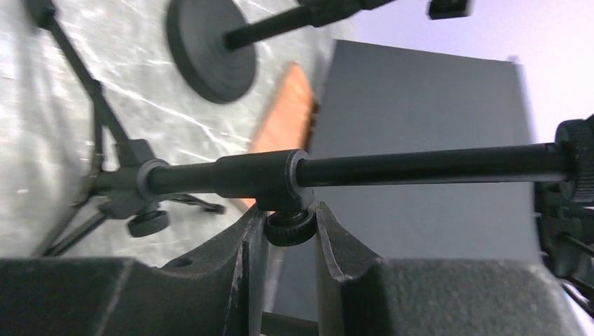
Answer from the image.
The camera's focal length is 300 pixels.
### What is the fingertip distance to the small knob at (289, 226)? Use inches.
1.1in

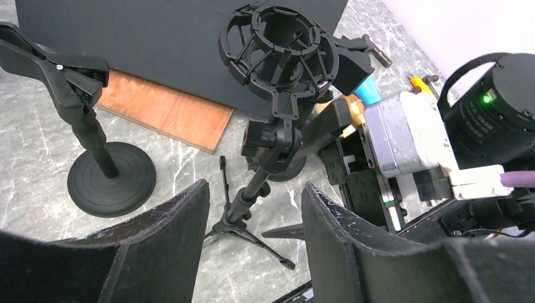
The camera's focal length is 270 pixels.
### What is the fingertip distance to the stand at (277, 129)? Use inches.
1.4in

